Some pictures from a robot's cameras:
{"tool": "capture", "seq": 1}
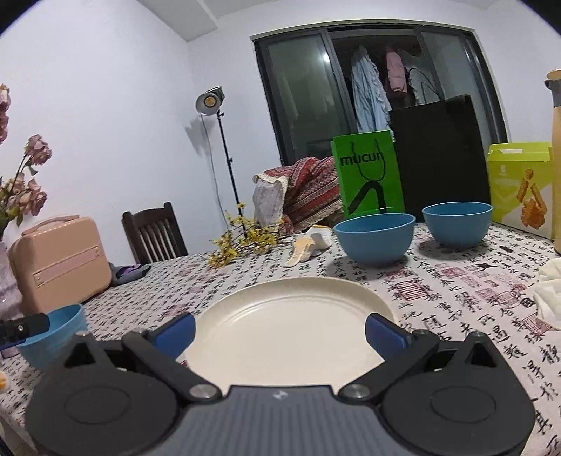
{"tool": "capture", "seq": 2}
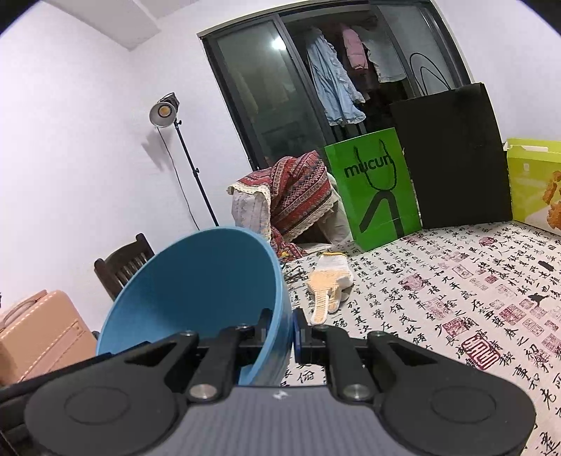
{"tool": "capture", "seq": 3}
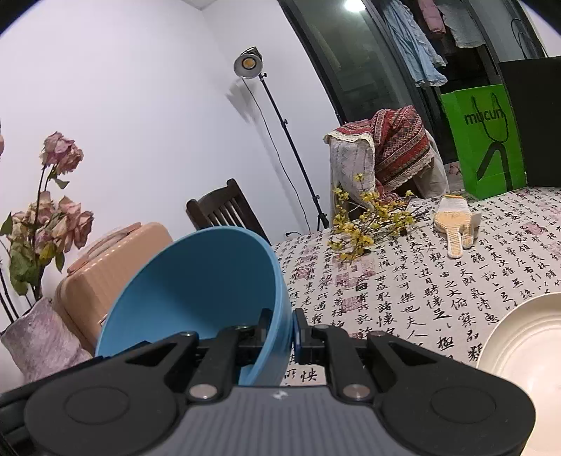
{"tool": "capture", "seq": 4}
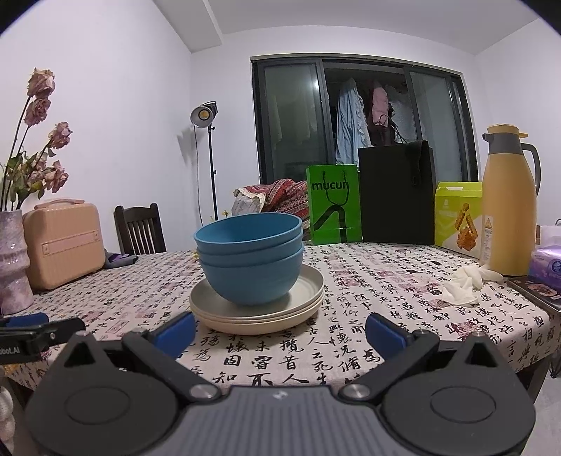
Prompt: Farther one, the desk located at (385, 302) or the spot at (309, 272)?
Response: the spot at (309, 272)

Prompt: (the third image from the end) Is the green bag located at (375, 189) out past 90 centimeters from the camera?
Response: no

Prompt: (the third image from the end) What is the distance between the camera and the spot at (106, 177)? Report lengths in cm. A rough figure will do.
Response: around 106 centimeters

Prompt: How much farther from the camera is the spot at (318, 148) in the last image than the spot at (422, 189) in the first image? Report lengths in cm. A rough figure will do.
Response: 166 centimeters

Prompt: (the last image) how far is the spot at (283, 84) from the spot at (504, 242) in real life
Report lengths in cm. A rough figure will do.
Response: around 245 centimeters

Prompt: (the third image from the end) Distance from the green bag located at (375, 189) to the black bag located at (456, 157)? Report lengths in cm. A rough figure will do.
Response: around 22 centimeters

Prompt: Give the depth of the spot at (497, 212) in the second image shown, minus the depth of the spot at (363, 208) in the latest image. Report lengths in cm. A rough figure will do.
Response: -40 centimeters

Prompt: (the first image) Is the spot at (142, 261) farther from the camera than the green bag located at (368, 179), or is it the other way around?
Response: the spot at (142, 261)

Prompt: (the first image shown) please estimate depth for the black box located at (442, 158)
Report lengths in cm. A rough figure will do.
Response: around 56 centimeters

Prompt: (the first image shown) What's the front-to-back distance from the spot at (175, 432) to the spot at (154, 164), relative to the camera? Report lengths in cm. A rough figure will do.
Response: around 129 centimeters

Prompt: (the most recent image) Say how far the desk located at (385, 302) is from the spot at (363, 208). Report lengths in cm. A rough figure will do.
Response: around 56 centimeters

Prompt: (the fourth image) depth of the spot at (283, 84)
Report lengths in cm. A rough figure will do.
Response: around 215 centimeters

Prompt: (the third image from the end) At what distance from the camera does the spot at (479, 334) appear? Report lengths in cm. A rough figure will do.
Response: around 26 centimeters

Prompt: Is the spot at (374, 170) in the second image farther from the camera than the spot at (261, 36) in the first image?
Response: no

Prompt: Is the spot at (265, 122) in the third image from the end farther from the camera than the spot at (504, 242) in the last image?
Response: yes

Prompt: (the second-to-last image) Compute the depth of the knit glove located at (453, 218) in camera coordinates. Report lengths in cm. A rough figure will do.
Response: around 45 centimeters

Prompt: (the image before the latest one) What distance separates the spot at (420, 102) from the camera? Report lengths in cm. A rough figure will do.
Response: around 157 centimeters

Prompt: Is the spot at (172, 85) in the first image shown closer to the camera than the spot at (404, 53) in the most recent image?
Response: yes

